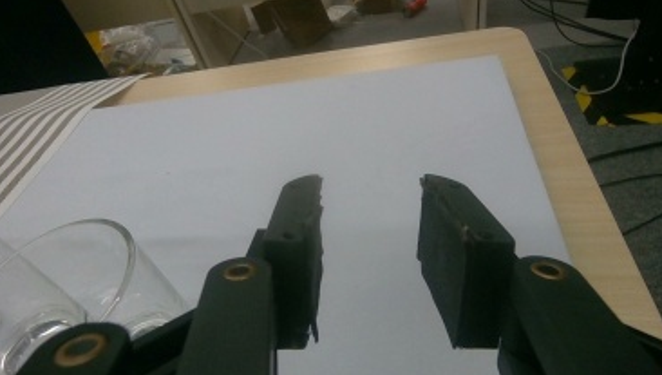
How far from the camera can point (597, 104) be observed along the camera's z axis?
1219mm

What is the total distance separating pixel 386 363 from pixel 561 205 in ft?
0.506

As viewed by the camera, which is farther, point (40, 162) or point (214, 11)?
point (214, 11)

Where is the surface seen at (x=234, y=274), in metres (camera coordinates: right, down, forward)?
(-0.017, 0.015, 0.070)

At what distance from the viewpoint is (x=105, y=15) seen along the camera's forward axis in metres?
1.710

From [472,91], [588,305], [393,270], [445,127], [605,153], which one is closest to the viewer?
[588,305]

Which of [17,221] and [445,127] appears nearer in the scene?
[445,127]

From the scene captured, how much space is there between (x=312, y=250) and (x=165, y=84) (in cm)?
49.0

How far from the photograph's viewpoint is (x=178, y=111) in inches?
15.95

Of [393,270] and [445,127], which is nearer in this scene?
[393,270]

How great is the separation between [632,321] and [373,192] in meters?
0.157

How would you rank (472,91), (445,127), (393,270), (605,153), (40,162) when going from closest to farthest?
1. (393,270)
2. (445,127)
3. (472,91)
4. (40,162)
5. (605,153)

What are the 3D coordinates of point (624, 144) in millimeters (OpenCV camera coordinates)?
(834, -124, 1093)

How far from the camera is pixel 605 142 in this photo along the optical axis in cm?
111.3

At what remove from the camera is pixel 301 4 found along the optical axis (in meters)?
1.826

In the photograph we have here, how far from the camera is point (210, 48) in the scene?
1839 millimetres

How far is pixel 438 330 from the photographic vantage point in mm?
197

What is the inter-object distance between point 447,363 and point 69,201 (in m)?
0.326

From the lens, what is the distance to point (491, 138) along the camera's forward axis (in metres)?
0.281

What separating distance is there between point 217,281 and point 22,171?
43.3 centimetres

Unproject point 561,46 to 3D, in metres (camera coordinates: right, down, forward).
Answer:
(0.892, -0.547, 1.488)

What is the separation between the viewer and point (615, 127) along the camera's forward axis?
1.143m

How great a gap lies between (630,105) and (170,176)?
1.385 metres
